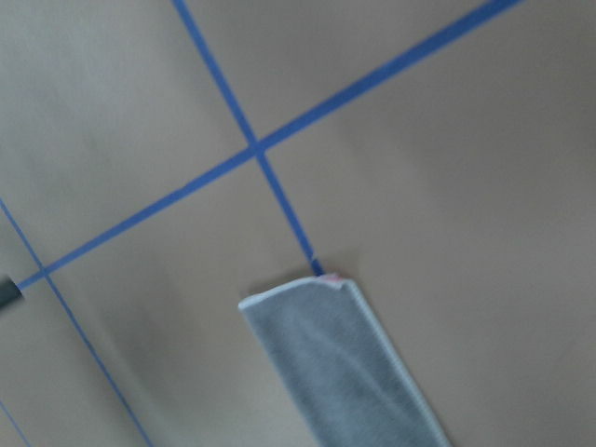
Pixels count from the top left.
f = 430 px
1. Am I right that the spot at pixel 466,392 is closer to the camera than the spot at pixel 416,82, or not?
no
